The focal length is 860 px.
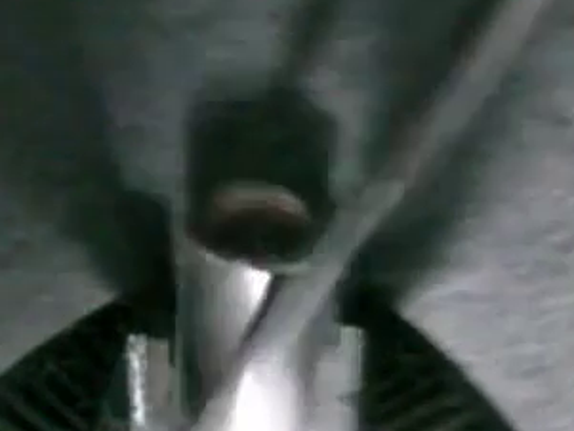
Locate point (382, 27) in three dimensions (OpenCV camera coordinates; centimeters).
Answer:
(1.1, -2.1, 9.8)

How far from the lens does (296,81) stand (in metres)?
0.102

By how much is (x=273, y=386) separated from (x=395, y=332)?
0.018 metres

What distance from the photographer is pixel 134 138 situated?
0.107 metres

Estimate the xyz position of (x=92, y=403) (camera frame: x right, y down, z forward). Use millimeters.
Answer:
(-23, 22, 99)

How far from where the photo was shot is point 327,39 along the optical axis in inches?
3.87

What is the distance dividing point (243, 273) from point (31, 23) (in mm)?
39

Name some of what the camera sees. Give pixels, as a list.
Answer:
- cable (512, 20)

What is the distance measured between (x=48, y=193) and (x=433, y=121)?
51mm

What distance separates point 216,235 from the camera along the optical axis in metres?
0.111

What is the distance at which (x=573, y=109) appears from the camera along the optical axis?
0.347ft

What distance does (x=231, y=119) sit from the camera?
0.345 feet

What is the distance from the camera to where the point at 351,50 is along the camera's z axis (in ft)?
0.326

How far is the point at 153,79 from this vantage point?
0.101m

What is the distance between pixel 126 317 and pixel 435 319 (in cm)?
4.5
